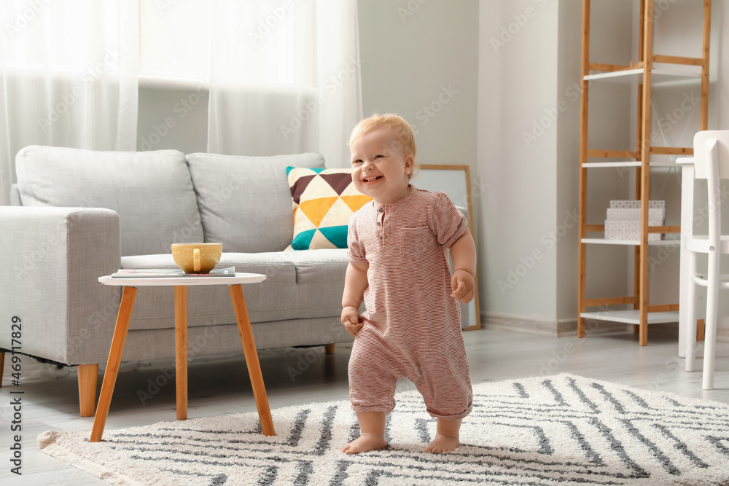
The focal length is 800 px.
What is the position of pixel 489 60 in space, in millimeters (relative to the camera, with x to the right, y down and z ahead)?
(658, -959, 4188)

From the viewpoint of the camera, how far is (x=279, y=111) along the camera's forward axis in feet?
11.8

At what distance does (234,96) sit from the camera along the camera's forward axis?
11.3 feet

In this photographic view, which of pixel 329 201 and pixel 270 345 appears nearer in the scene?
pixel 270 345

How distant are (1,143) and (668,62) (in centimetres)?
281

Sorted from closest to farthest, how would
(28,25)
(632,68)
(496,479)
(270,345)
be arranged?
(496,479) → (270,345) → (28,25) → (632,68)

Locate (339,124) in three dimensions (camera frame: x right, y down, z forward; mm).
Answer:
(-117, -550, 3705)

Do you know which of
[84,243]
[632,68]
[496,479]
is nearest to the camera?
[496,479]

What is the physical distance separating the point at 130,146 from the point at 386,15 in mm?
1541

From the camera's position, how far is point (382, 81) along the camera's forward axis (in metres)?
4.01

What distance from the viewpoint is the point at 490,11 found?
4172 millimetres

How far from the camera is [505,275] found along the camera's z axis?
4105 millimetres

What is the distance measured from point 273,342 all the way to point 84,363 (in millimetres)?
587

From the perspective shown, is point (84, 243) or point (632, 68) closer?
point (84, 243)

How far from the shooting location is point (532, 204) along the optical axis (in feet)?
12.9

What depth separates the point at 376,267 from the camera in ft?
5.57

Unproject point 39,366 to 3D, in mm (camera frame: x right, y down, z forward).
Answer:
(-1165, 445, 2855)

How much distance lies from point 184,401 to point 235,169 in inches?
47.7

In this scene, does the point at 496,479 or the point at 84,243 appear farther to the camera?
the point at 84,243

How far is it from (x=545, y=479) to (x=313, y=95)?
98.8 inches

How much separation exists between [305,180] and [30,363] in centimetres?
120

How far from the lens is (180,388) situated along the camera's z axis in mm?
2072

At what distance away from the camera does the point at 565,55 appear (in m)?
3.82
